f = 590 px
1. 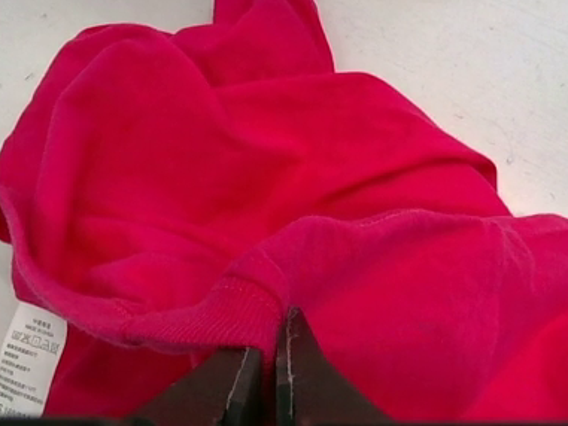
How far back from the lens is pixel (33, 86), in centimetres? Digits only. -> 37.0
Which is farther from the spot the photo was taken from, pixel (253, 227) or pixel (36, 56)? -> pixel (36, 56)
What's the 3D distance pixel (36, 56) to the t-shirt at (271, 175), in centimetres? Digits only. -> 18.1
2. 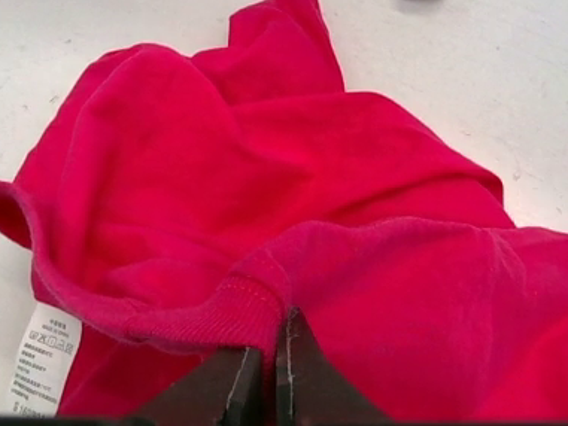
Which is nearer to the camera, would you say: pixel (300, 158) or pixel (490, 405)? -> pixel (490, 405)
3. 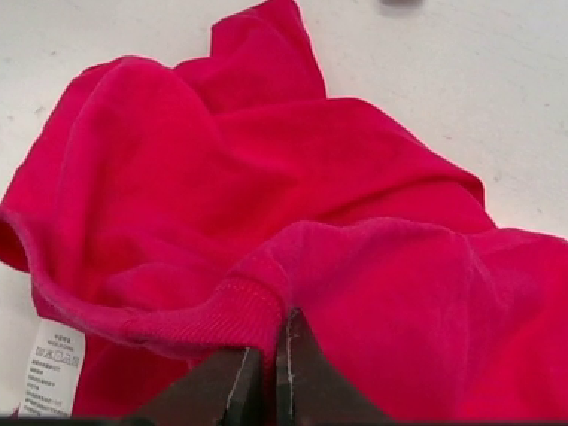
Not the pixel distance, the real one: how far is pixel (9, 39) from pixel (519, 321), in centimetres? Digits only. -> 37.8
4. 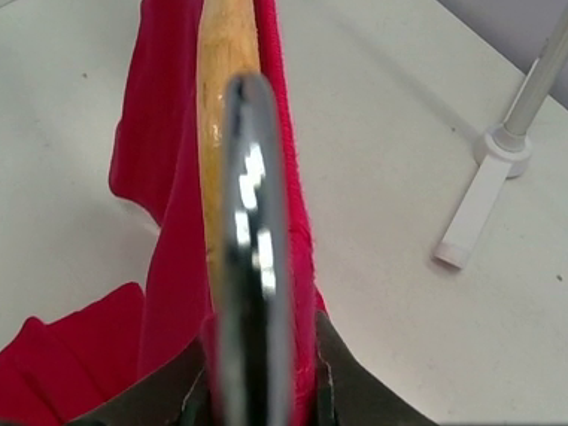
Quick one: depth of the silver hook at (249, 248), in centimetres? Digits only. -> 9.3
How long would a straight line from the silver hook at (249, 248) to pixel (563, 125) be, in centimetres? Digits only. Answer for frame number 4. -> 71.7
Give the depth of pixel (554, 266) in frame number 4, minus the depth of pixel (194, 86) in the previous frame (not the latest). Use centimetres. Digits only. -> 22.9
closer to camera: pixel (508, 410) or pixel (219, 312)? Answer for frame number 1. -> pixel (219, 312)
